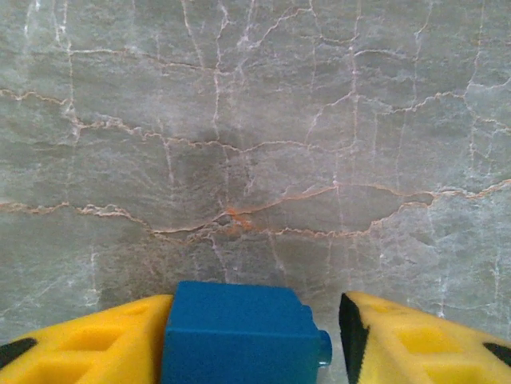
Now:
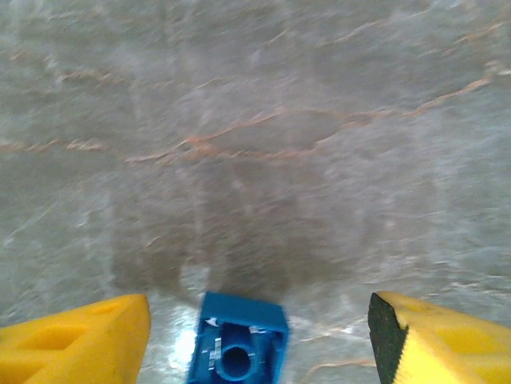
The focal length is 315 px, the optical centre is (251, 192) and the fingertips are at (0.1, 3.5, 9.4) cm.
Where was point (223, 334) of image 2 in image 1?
out of view
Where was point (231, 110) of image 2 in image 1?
[280, 180]
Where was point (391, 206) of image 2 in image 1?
[445, 295]
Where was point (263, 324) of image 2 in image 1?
out of view
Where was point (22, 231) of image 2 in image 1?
[16, 310]
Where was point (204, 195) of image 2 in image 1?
[241, 276]
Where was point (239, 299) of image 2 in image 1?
out of view
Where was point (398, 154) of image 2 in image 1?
[458, 240]
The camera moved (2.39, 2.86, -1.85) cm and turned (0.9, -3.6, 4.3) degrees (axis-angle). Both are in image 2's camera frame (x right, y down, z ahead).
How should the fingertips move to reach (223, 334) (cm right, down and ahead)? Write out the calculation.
Same point in image 1: out of view, so can't triangulate
Depth: about 10.8 cm
Right of the camera = (x - centre x) * depth / focal length = (223 - 251) * 10.8 / 315 = -1.0 cm
Down from the camera = (y - centre y) * depth / focal length = (334 - 192) * 10.8 / 315 = 4.9 cm
Offset = (right, down, depth) - fingertips = (-1.0, 4.9, 10.8) - (0.1, 3.5, 9.4) = (-1.1, 1.4, 1.4) cm
Would the fingertips close on that exact spot? no
